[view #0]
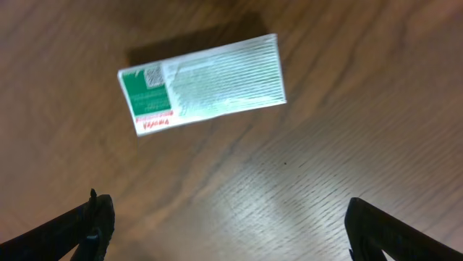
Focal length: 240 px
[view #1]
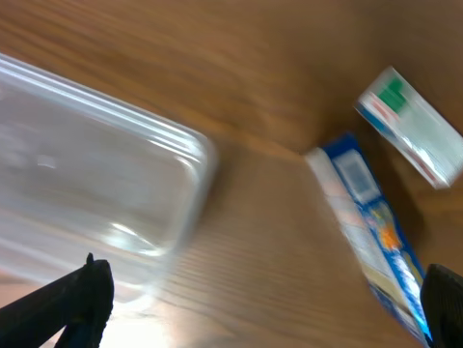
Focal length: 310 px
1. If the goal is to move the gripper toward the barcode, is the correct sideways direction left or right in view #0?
Left.
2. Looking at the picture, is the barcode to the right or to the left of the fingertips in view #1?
Right.
